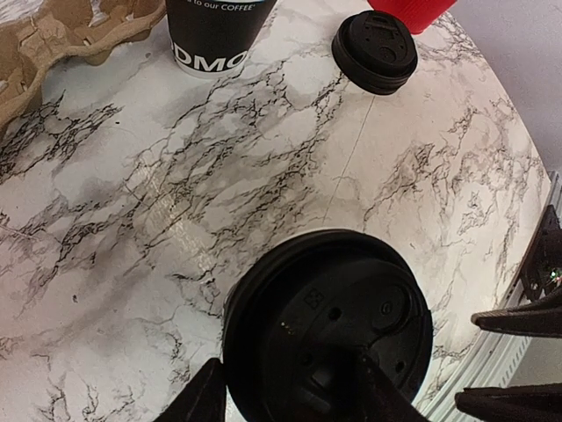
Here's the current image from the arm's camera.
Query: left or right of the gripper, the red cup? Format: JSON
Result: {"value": "right"}
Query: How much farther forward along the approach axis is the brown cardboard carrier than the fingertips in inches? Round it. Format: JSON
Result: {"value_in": 5}
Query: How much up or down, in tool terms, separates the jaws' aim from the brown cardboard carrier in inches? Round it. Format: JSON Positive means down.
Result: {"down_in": -6}
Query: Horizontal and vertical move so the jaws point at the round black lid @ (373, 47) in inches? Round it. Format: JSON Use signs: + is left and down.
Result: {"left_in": -3, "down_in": -5}
